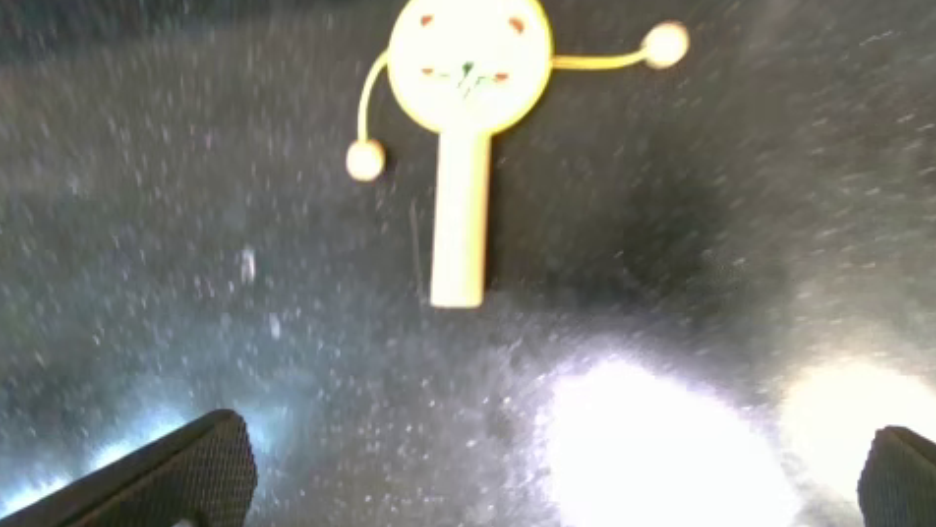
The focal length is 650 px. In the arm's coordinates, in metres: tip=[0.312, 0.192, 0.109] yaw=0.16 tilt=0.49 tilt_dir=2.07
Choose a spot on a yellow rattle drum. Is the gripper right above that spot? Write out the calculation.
Yellow rattle drum: pixel (463, 69)
Going straight down, the gripper lands at: (618, 318)
Error right in the picture ≈ -0.048 m
Error up in the picture ≈ 0.075 m
Picture right, in the arm's axes = (cos(yaw), sin(yaw)) = (cos(0.16), sin(0.16)) = (0.987, 0.159)
Picture up, in the arm's axes = (-sin(yaw), cos(yaw)) = (-0.159, 0.987)
Move = error right * picture right + error up * picture up = -0.048 * (0.987, 0.159) + 0.075 * (-0.159, 0.987) = (-0.059, 0.066) m
Goal = tip + move = (0.312, 0.192) + (-0.059, 0.066) = (0.253, 0.258) m
Length of the move = sqrt((-0.059)^2 + 0.066^2) = 0.089 m
Lined up (within 0.02 m)? 0.089 >= 0.02, so no
